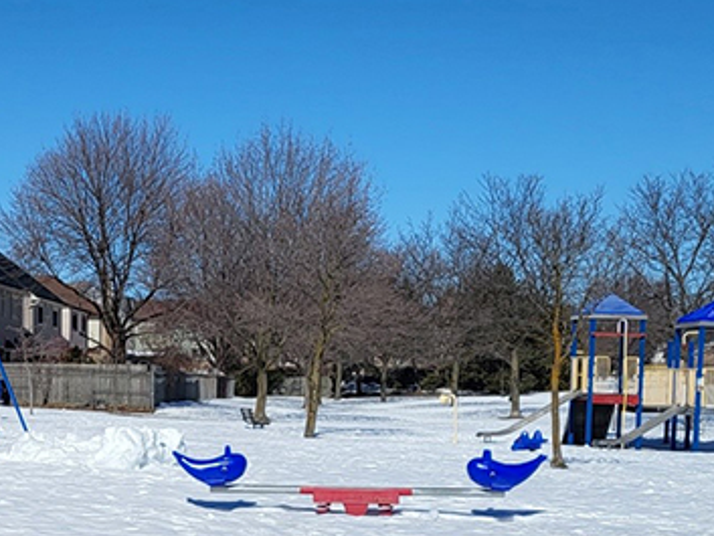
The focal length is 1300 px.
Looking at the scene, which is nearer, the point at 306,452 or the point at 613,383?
the point at 306,452

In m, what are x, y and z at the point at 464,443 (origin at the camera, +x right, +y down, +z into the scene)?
(2.11, 3.54, 26.64)

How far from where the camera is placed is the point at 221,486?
41.0 feet

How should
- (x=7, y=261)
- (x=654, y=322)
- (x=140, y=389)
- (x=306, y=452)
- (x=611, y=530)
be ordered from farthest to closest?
(x=7, y=261) → (x=654, y=322) → (x=140, y=389) → (x=306, y=452) → (x=611, y=530)

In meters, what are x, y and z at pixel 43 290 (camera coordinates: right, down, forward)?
(-13.50, 0.95, 54.74)

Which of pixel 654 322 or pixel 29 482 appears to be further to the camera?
pixel 654 322

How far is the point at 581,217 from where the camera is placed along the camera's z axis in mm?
44540

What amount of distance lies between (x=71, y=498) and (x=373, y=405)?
3700cm

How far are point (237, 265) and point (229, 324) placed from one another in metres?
2.03

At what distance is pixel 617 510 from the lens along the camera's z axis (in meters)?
14.4

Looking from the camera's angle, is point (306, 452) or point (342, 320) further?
point (342, 320)

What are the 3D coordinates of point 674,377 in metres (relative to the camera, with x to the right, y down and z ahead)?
(6.49, 2.27, 28.09)

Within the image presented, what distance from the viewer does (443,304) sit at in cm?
4981

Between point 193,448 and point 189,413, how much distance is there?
587 inches

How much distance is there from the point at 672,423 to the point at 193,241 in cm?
1778

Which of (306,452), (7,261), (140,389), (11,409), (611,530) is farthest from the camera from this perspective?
(7,261)

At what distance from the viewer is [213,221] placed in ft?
136

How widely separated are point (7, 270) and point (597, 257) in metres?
23.8

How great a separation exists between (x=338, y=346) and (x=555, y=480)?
2557 centimetres

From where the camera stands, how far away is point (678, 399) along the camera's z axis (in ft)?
92.0

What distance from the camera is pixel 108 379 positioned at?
122 ft

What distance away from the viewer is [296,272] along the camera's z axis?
1355 inches

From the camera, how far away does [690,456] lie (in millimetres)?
24560
